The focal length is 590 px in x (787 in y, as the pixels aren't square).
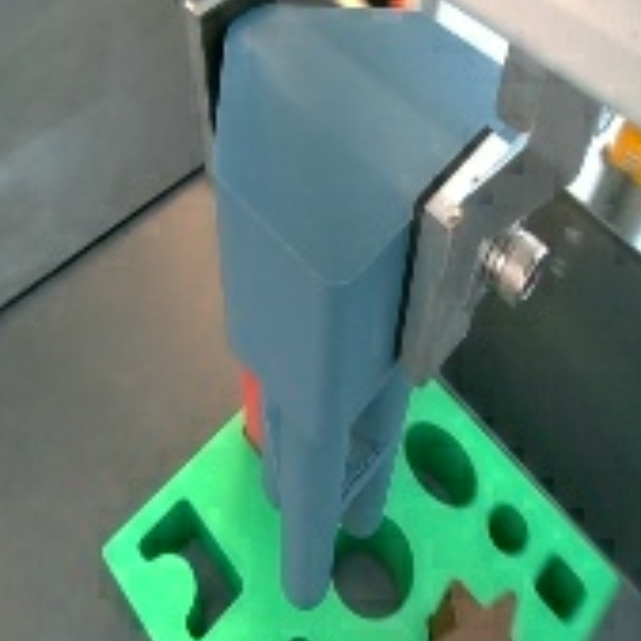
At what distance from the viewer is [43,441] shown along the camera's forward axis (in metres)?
0.439

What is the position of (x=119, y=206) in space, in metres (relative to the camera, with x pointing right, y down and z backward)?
(-0.186, -0.079, -0.543)

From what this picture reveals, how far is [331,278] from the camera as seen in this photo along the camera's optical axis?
105 mm

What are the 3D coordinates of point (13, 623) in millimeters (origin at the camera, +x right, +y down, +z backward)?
(-203, 151, -376)

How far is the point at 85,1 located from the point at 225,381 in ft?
0.948

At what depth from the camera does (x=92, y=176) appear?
0.531m

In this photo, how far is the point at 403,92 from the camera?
12.4cm

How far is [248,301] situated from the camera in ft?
0.422

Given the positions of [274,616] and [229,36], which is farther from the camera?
[274,616]

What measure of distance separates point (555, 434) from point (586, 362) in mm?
56

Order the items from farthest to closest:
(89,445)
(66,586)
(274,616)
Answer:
1. (89,445)
2. (66,586)
3. (274,616)

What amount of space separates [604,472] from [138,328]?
0.368m

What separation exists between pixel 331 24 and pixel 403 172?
38 millimetres

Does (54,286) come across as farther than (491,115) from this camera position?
Yes

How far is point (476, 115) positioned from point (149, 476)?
0.368 meters

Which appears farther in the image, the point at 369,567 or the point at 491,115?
the point at 369,567

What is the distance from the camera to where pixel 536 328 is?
0.413 m

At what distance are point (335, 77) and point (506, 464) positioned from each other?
12.70 inches

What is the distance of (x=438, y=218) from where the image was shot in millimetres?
107

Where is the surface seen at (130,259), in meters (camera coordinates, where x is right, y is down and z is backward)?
(-0.171, -0.041, -0.528)

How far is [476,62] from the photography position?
0.130 m

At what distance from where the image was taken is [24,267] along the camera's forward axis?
499 millimetres

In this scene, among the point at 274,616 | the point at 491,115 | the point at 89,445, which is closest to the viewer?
the point at 491,115
